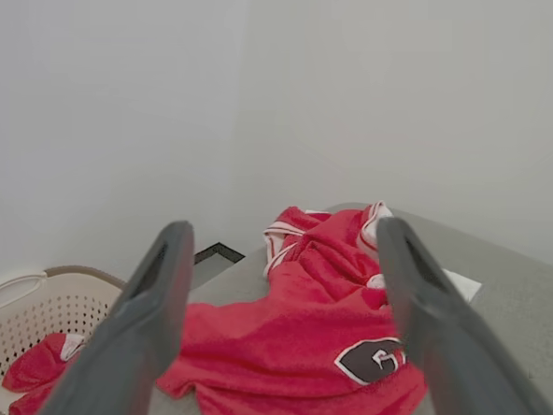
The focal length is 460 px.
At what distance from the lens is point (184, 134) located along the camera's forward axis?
0.839m

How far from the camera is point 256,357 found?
311mm

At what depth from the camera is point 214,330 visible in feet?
1.062

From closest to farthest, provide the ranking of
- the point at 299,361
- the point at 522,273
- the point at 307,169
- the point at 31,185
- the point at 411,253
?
1. the point at 411,253
2. the point at 299,361
3. the point at 522,273
4. the point at 31,185
5. the point at 307,169

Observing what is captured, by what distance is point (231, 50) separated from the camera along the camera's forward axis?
0.835 m

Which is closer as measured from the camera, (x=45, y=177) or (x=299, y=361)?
(x=299, y=361)

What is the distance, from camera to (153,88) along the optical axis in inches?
29.27

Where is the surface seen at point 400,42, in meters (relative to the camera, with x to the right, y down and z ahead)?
(0.193, -0.256, 0.688)

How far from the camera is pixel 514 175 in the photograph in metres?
0.681

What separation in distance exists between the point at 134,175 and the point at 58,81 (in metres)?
0.219

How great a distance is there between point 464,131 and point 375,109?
147mm

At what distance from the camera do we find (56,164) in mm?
664

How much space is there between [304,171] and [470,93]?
1.085 feet

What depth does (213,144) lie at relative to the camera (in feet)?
3.000

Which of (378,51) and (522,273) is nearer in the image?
(522,273)

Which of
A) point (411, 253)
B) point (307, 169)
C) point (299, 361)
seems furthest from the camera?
point (307, 169)

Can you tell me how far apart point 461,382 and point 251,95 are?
0.849 metres

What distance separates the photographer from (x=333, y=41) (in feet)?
2.447

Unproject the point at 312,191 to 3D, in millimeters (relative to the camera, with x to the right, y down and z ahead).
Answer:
(69, -32, 880)

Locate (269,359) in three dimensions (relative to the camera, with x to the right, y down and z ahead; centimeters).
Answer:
(-0.4, 9.9, 31.0)

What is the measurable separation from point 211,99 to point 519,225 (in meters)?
0.570

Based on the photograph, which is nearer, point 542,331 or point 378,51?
point 542,331

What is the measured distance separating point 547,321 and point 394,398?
17.3 centimetres
